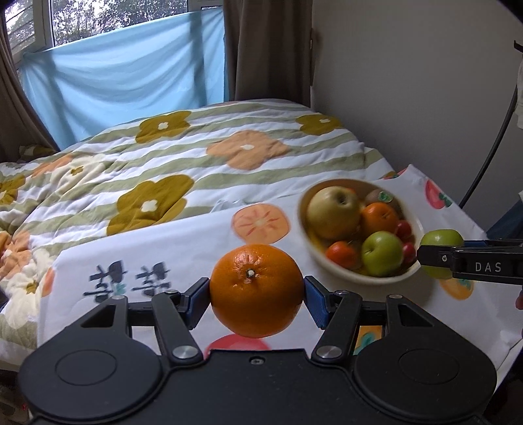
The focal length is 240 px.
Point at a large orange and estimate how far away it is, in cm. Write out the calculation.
Location: (257, 288)
Edge pixels: (210, 291), (303, 291)
Size in pixels = 303 − 210 = 93 px
True size ≈ 5.3 cm
Depth = focal length × true size / size in pixels = 240 × 5.3 / 93 = 13.7 cm
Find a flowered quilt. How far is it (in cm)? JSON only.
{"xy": [142, 173], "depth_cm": 78.8}
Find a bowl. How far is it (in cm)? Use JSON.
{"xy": [362, 188], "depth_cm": 38.2}
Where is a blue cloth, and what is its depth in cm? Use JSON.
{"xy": [88, 86], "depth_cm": 102.4}
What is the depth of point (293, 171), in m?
0.78
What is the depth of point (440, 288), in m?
0.27
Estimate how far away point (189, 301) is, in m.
0.11
